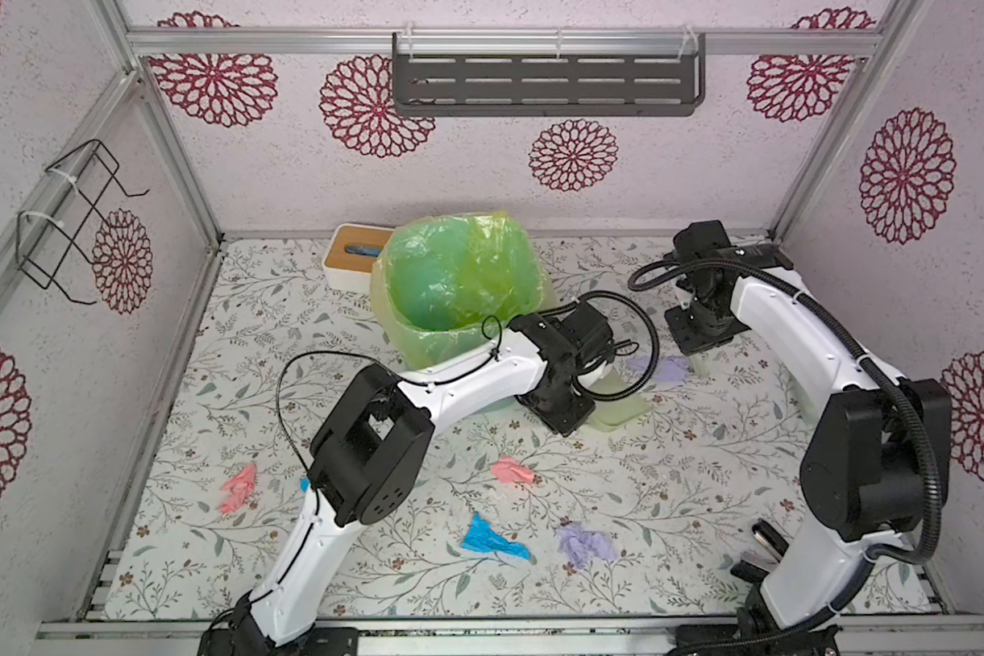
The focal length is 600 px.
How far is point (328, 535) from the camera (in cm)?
57.6
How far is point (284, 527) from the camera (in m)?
0.865
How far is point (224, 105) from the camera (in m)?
1.041
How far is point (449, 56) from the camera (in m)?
0.938
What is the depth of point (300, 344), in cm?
107.2
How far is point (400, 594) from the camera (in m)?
0.811
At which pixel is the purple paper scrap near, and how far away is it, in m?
(581, 543), 0.837 m
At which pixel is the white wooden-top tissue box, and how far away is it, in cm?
(350, 252), 113.3 cm
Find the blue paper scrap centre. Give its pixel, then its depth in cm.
(479, 534), 85.9 cm
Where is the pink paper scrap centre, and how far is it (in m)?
(507, 469), 0.906 m
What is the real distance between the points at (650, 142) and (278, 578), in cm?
93.3
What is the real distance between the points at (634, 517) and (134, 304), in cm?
87.1
